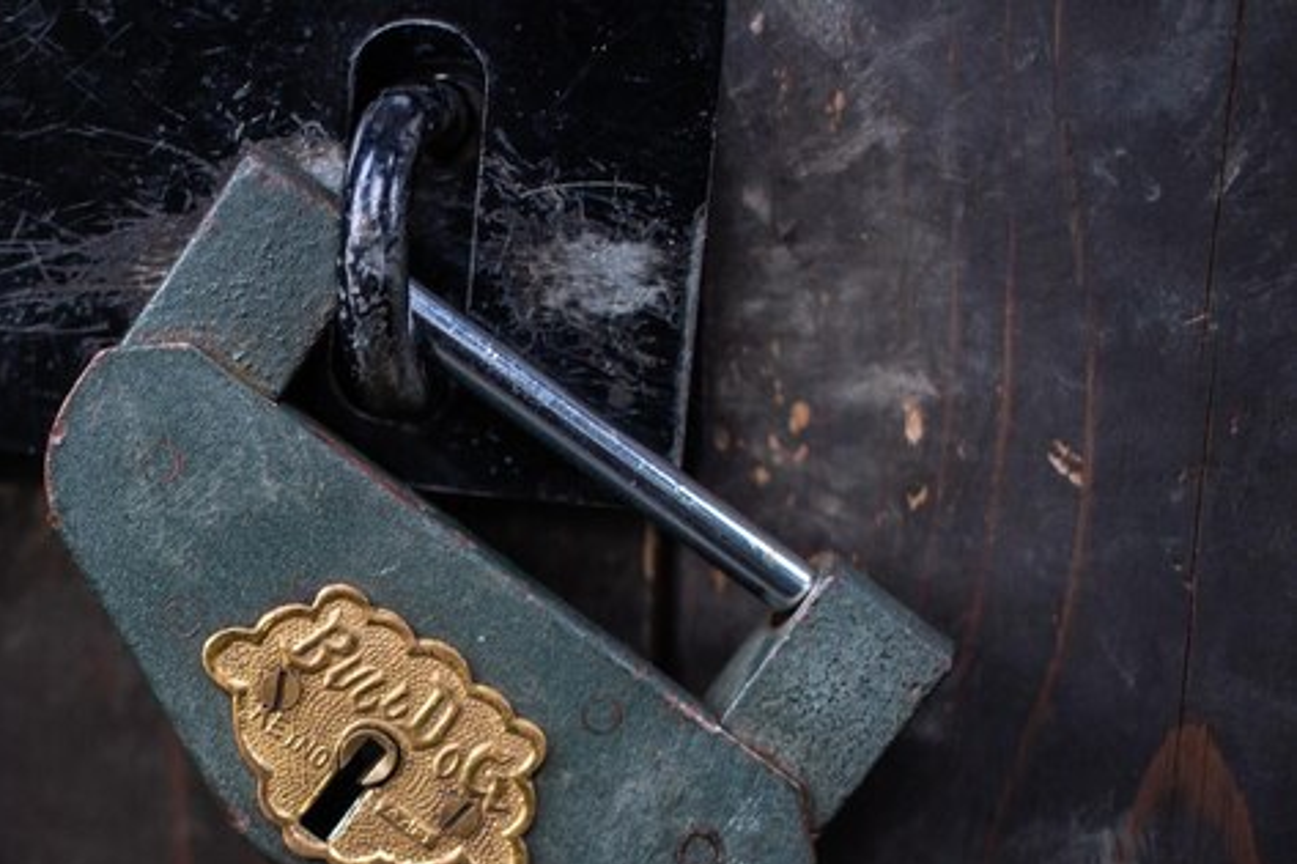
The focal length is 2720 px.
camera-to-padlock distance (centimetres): 28.6
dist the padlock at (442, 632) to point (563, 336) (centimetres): 3.8
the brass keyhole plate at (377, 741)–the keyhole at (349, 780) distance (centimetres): 0.7
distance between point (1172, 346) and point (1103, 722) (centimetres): 4.4
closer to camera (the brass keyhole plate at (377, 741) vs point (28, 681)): brass keyhole plate at (377, 741)
